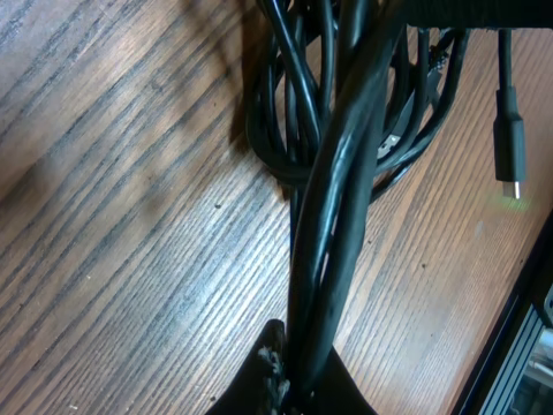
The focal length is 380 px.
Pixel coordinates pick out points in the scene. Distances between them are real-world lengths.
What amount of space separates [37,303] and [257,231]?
0.08 meters

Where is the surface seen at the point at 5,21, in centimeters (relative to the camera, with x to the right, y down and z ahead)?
(-7.3, -5.0, 10.5)

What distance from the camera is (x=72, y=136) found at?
12.0cm

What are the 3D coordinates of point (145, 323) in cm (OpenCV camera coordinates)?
(-5.0, 4.4, 14.6)

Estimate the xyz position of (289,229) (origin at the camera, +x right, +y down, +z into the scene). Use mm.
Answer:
(6, 10, 175)

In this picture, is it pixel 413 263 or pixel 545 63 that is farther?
pixel 545 63

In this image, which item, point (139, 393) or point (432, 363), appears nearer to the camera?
point (139, 393)

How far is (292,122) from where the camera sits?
0.14 meters

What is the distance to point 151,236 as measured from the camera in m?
0.14

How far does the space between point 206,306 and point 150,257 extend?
0.03 meters

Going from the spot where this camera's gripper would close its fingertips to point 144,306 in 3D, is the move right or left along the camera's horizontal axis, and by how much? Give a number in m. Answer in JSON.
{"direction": "left", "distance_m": 0.055}

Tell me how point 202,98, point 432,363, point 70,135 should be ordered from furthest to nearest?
point 432,363
point 202,98
point 70,135

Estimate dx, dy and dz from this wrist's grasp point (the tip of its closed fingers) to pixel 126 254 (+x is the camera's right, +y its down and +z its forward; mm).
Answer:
(-58, -17, 41)

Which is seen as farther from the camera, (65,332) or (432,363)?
(432,363)

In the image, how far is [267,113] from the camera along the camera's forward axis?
146mm

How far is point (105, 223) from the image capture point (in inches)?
5.14

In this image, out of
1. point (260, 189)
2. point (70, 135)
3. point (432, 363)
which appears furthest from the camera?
point (432, 363)

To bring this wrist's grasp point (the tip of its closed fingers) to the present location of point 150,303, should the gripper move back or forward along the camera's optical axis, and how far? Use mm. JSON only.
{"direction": "forward", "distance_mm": 51}

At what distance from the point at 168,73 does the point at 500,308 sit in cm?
34.5

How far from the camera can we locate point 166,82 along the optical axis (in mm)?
131

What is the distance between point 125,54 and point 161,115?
2.2 centimetres

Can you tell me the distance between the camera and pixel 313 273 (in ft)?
0.23

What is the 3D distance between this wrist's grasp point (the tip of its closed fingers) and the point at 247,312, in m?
0.08

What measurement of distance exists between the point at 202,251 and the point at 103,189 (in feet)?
0.14

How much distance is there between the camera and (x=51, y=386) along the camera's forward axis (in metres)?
0.13

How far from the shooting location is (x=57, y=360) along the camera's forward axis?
131 millimetres

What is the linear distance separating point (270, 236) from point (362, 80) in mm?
110
